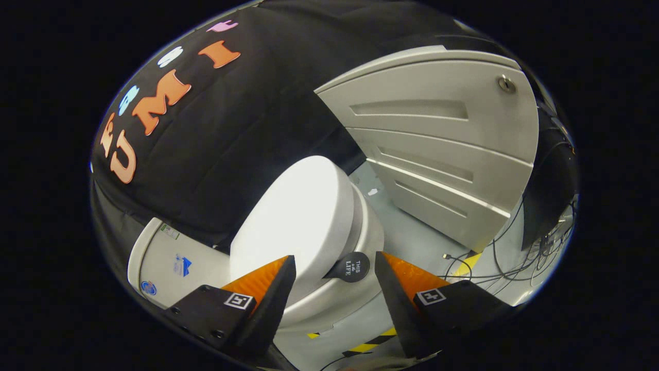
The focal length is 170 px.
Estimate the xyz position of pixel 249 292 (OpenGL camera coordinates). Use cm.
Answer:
(-5.5, -7.5, -8.0)

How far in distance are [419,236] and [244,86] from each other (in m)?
0.794

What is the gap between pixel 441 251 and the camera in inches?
11.99

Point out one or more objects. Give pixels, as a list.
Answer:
- bowl [355,257]
- tank [170,260]

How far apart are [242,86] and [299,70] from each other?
23.6 centimetres

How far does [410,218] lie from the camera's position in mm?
408

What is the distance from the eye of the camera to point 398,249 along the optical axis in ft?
1.200

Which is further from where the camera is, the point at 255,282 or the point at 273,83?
the point at 273,83

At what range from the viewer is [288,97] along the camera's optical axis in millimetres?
542

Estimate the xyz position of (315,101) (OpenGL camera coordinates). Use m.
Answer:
(-0.080, 0.432, -0.599)

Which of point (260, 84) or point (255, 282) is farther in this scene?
point (260, 84)

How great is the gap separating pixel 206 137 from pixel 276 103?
312mm

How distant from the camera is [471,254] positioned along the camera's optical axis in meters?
0.247

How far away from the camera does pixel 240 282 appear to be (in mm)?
91

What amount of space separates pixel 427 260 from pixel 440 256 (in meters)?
0.035

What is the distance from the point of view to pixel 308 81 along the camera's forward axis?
21.03 inches

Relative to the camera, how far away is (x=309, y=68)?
499 millimetres
